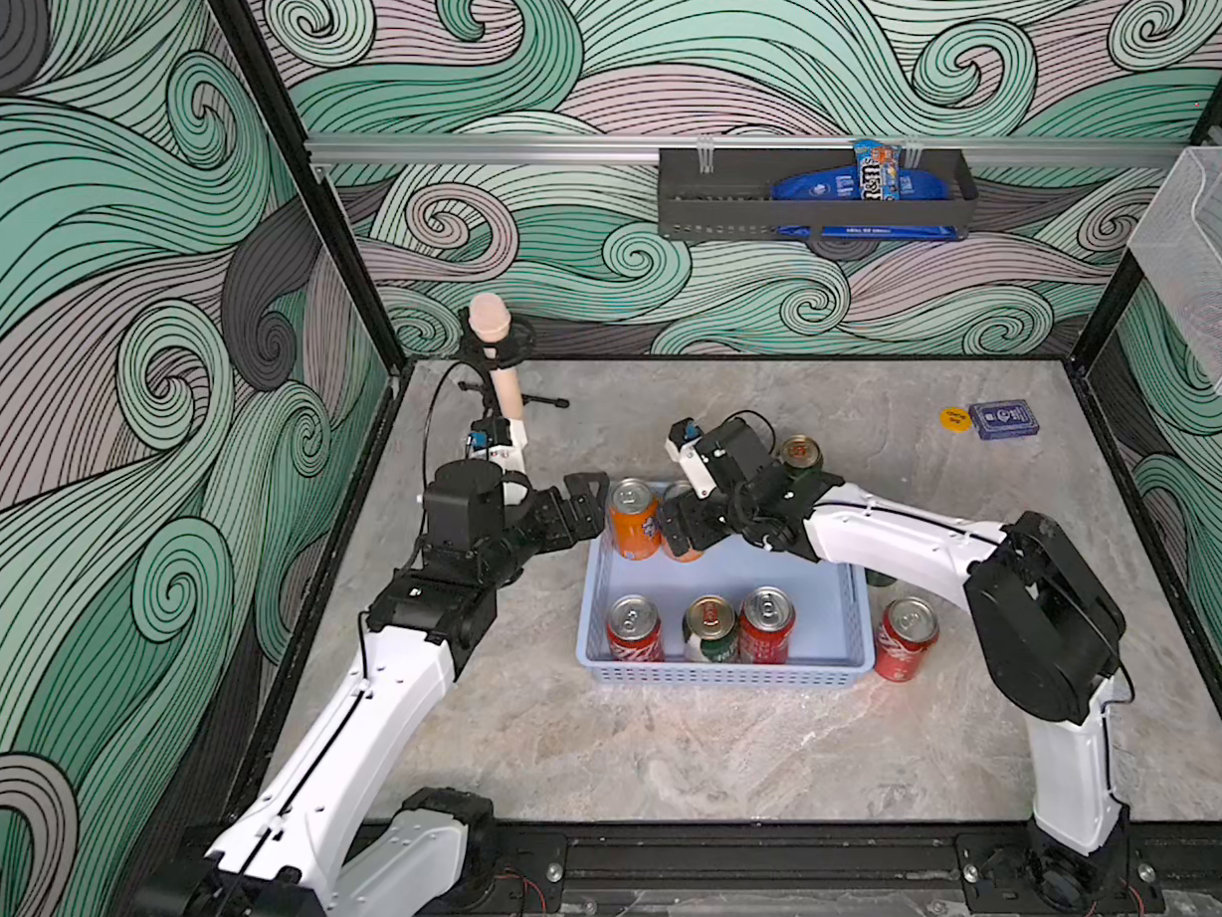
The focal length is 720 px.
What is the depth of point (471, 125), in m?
0.97
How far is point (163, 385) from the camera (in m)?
0.75
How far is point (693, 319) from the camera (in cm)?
121.1
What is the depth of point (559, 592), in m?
0.96
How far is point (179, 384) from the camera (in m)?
0.77
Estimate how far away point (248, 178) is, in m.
0.89
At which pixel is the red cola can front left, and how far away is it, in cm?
(634, 623), 80.9 cm
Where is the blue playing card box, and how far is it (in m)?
(1011, 417), 1.133 m
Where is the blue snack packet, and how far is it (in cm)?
(879, 171), 91.9 cm
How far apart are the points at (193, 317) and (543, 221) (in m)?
0.46
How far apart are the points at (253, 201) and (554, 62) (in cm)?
41.3
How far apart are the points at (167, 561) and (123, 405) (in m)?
0.17
